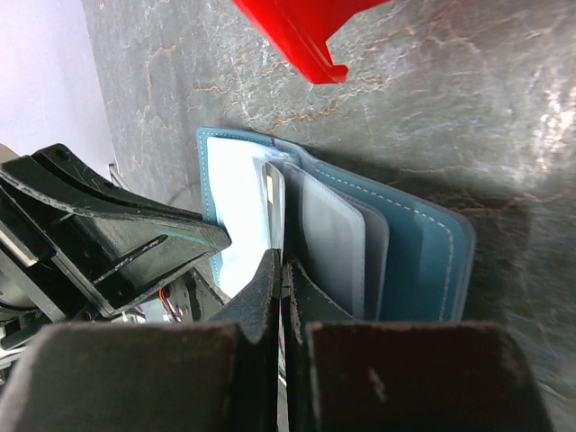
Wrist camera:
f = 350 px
Query: Estimate the distance between the camera and the spot at (523, 23). (in millimetres) Use a full sentence.
Result: Measured from the camera, the spot at (523, 23) is 71 mm away.
Query: Which is farther from the spot the photo was taken from, the spot at (164, 108) or the spot at (481, 309)? Use a full sentence.
Result: Checking the spot at (164, 108) against the spot at (481, 309), the farther from the camera turns out to be the spot at (164, 108).
Query: Which one is deeper in the image, the spot at (552, 59) or the spot at (284, 171)? Use a full sentence.
Result: Between the spot at (552, 59) and the spot at (284, 171), the one that lies farther from the camera is the spot at (284, 171).
Query: Which of these is closer to the viewer: the spot at (237, 14) or the spot at (150, 281)? Use a full sentence.
Result: Depth-wise, of the spot at (237, 14) and the spot at (150, 281), the nearer is the spot at (237, 14).
Query: If I drew a straight line from the spot at (552, 59) to the spot at (284, 171), how long would it be (millimetres)? Use a full sentence.
Result: The distance from the spot at (552, 59) to the spot at (284, 171) is 93 mm.
